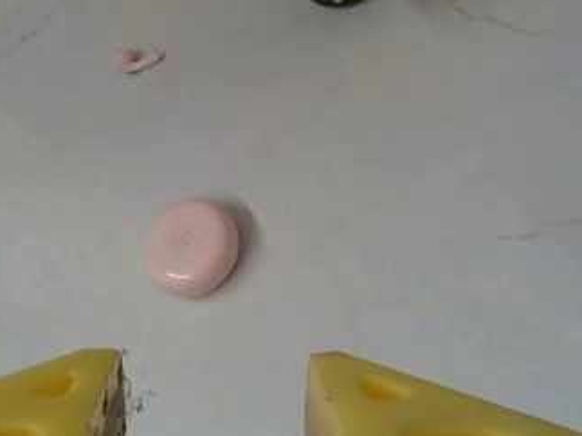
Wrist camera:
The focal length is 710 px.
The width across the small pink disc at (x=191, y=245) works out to 0.047 metres.
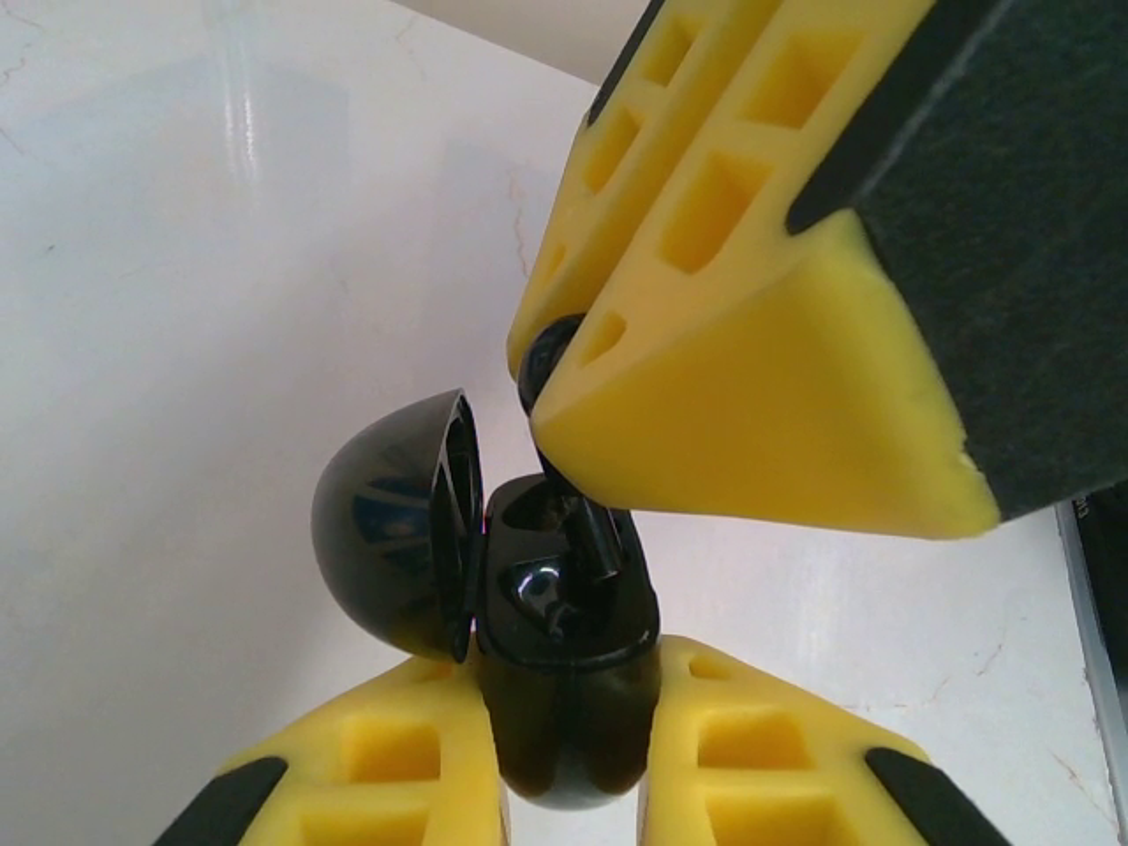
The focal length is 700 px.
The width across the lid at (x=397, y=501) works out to 0.021 metres.
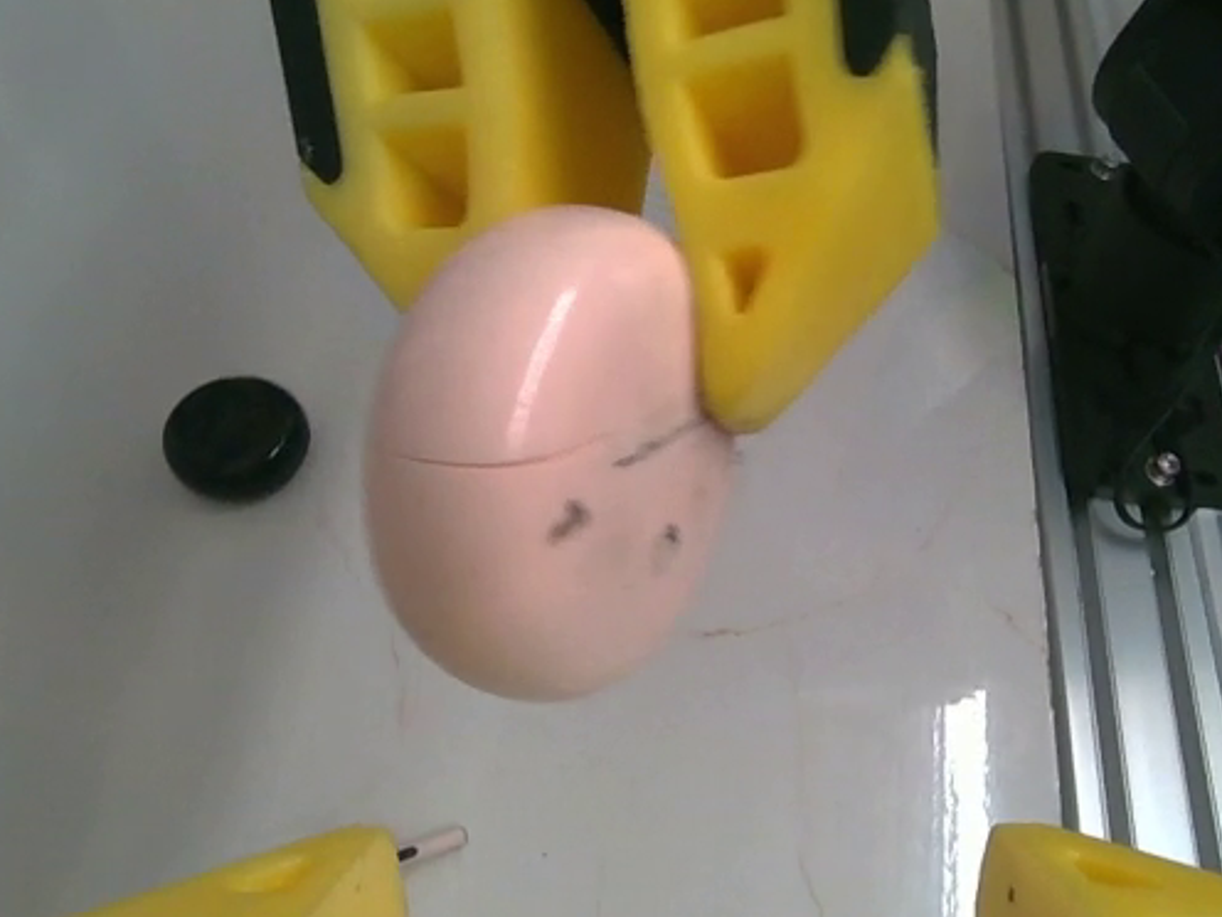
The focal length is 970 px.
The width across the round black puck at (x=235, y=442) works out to 0.049 metres.
